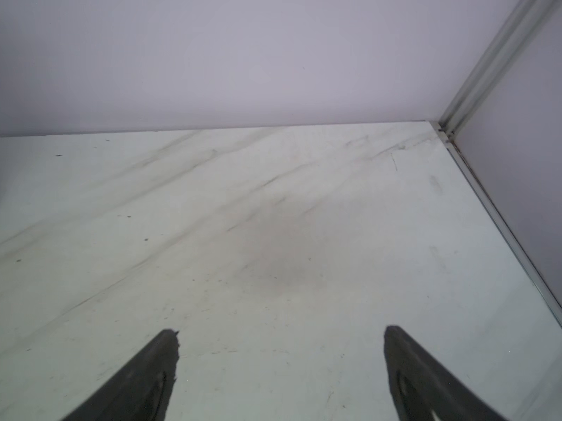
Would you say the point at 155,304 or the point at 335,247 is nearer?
the point at 155,304

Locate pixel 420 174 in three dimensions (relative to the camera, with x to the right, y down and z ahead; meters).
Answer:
(0.222, -0.053, 0.380)

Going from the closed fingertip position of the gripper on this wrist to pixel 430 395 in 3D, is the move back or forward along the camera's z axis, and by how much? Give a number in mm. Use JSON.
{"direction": "back", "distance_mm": 27}

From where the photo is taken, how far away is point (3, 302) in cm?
25.1

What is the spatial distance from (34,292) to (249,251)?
0.24 metres

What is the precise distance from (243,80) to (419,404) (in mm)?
389

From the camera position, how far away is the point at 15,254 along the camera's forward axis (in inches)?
10.96

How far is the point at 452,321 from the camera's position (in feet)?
0.88

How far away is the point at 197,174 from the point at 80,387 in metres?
0.25

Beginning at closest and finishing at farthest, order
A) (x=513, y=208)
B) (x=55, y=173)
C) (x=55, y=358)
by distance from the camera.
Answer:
(x=55, y=358) → (x=55, y=173) → (x=513, y=208)

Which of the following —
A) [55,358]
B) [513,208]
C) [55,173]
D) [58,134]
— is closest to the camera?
[55,358]

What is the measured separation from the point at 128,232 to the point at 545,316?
1.662 feet

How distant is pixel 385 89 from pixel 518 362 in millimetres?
376

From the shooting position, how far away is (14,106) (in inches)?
13.88

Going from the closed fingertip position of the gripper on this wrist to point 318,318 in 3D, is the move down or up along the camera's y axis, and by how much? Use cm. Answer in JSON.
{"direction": "down", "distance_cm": 6.1}

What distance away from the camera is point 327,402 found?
0.739 feet

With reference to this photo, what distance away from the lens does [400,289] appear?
28.4cm

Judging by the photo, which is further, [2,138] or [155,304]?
[2,138]

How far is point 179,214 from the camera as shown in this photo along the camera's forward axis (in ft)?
1.05

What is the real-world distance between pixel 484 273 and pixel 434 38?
0.31m

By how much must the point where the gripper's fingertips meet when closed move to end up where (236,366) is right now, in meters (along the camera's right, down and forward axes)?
(-0.044, 0.095, 0.140)

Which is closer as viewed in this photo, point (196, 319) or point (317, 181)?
point (196, 319)

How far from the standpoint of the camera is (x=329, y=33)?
0.33 metres

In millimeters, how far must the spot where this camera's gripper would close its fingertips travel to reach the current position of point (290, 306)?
179

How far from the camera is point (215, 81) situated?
1.175 feet

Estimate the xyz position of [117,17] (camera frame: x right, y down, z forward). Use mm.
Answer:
(-204, -224, 286)

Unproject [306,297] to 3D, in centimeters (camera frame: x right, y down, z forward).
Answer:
(2.8, 9.3, 27.3)
